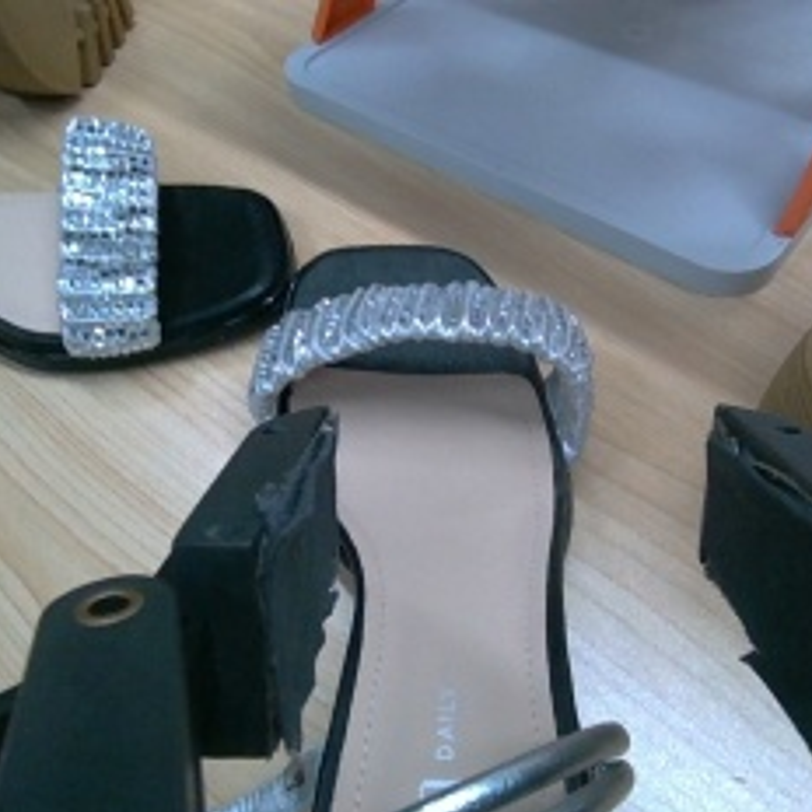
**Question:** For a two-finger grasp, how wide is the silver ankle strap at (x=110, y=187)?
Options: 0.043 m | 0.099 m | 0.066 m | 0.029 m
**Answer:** 0.029 m

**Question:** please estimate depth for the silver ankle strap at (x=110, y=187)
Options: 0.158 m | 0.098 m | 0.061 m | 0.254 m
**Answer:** 0.254 m

